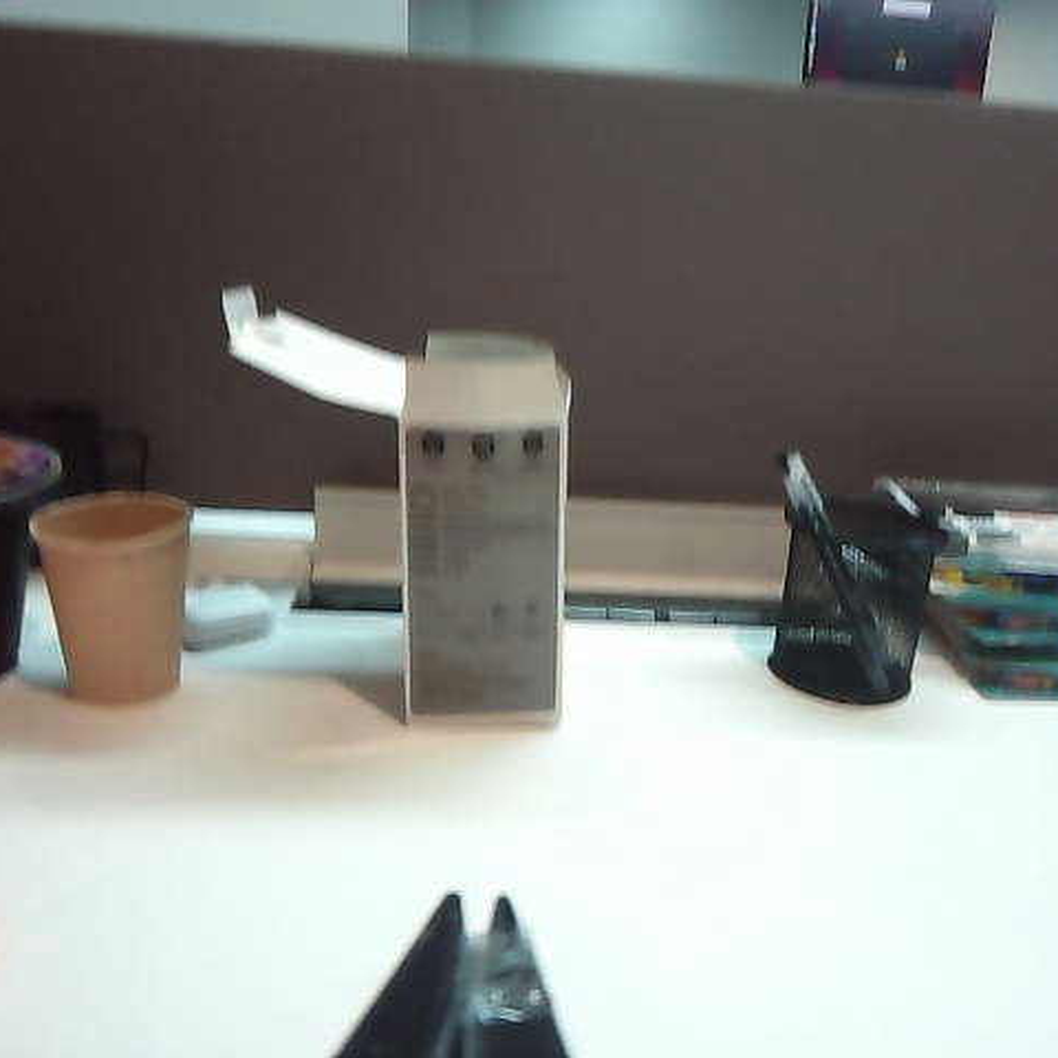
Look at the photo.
What is the real-world size of the paper cup at pixel 109,545 at its longest?
[1] 7.5 cm
[2] 16.1 cm
[3] 11.0 cm
Answer:
3
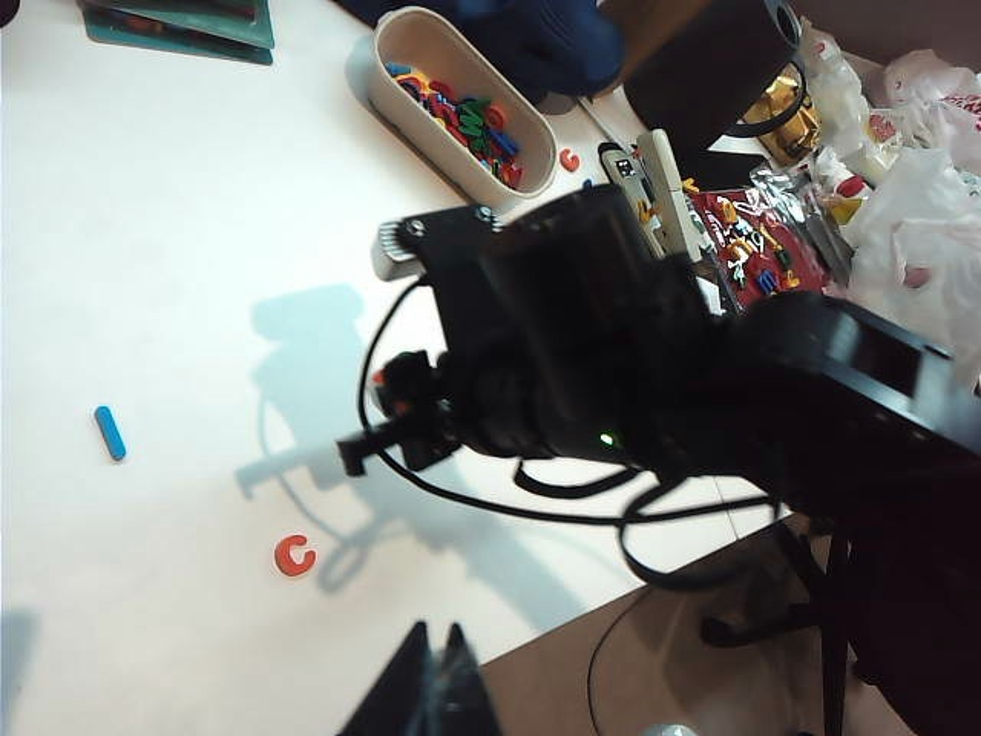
What is the real-world size of the beige tray at pixel 414,37 at its longest?
[1] 10.6 cm
[2] 19.0 cm
Answer:
2
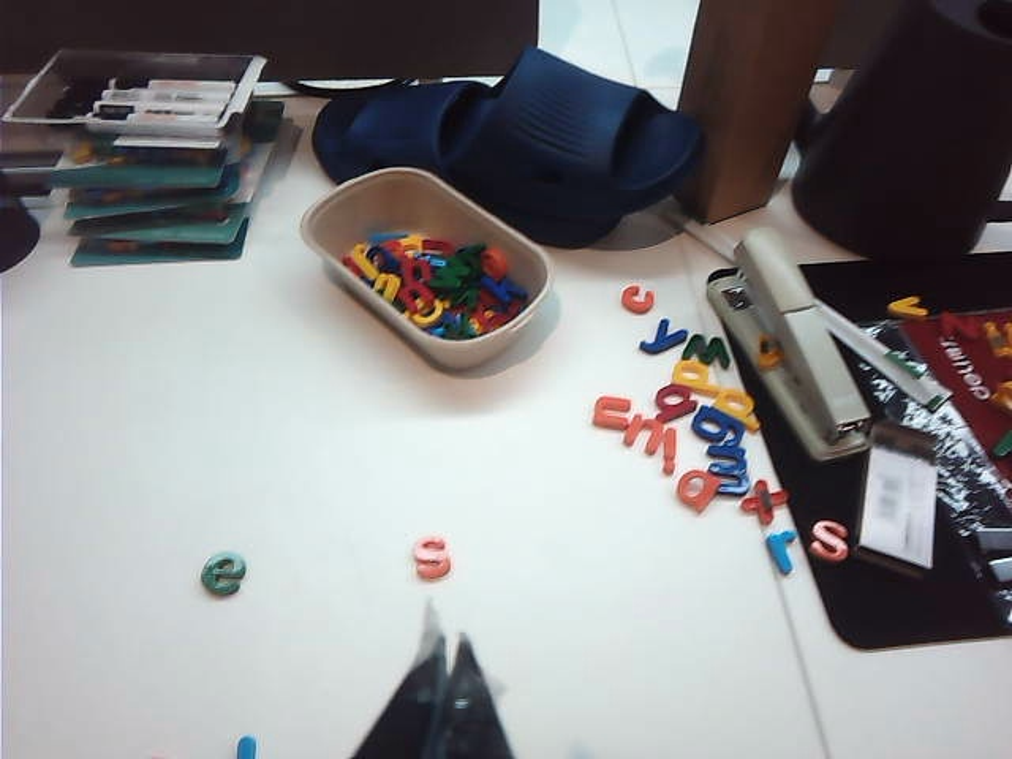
What is the real-world size of the stapler at pixel 764,301 at its longest?
[1] 7.7 cm
[2] 15.2 cm
Answer:
2
